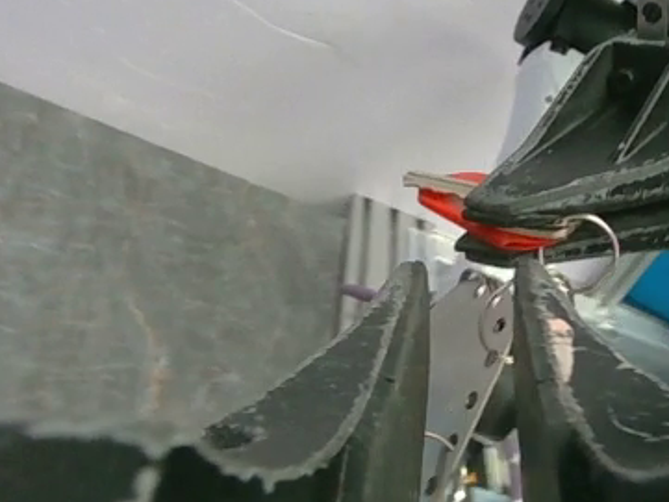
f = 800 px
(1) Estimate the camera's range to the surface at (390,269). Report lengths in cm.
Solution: About 74.7 cm from the camera.
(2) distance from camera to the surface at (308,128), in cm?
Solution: I'd estimate 76.9 cm.
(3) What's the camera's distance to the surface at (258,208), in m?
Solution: Roughly 0.735 m from the viewpoint.
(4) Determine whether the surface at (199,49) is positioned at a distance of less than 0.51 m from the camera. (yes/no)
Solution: no
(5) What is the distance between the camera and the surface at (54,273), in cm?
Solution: 58.8 cm from the camera.
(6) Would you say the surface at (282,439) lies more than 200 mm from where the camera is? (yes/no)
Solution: no
